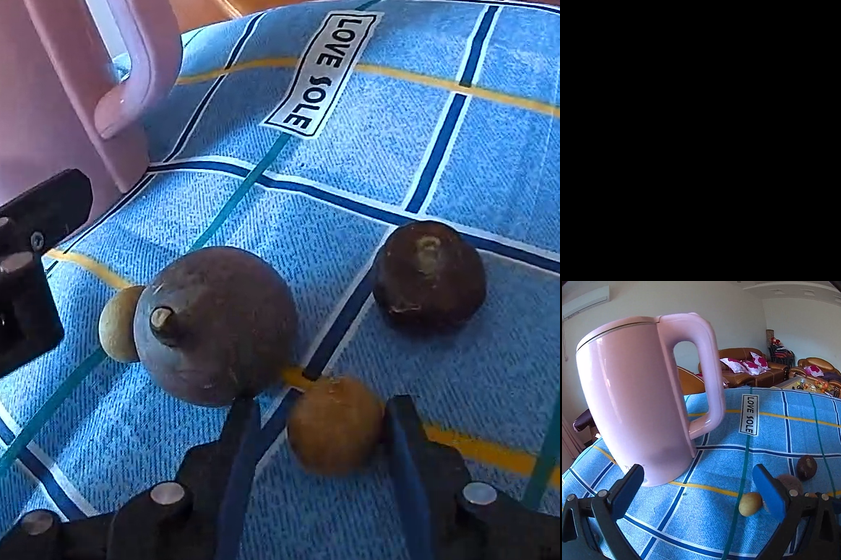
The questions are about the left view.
A grasp on the big purple fruit located at (216,335) requires a jaw opening of about 47 millimeters.
The small tan fruit located at (335,423) and the big purple fruit located at (216,335) sit about 38 millimeters from each other.
